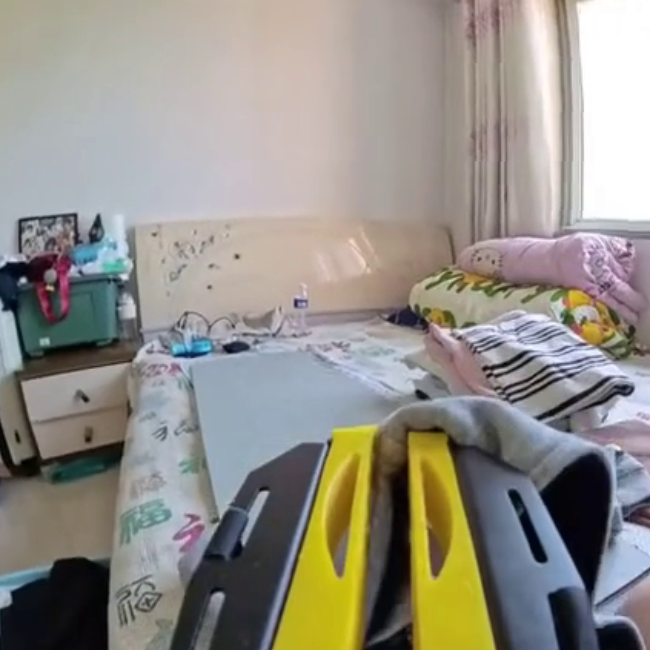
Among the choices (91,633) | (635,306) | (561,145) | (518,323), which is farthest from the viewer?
(561,145)

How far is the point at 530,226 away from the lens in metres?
2.380

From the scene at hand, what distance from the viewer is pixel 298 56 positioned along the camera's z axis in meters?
2.585

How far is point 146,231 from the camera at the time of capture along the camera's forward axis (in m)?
2.381

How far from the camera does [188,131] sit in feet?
7.939

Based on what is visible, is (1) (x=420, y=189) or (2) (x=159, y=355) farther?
(1) (x=420, y=189)

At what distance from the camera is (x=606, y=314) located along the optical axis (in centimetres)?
168.2

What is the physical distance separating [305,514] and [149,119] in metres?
2.763

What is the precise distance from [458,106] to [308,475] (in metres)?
3.323

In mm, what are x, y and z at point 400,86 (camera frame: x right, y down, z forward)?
(477, -1730, 2883)

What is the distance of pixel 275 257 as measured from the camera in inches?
105.48

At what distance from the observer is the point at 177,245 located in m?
2.452

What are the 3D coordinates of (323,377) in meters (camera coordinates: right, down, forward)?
(-0.007, 0.170, 1.422)

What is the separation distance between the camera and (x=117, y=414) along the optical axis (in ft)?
6.154

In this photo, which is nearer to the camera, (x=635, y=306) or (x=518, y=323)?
(x=518, y=323)

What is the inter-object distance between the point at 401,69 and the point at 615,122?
1.503 meters

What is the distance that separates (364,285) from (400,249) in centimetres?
38.6

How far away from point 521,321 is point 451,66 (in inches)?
104.81

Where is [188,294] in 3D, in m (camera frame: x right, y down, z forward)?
(-0.785, -0.193, 2.462)

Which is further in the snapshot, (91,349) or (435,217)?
(435,217)

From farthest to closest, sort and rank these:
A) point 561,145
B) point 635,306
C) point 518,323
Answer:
point 561,145 → point 635,306 → point 518,323

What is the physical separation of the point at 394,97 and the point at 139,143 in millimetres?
1705

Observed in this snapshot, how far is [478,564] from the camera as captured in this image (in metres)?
0.069
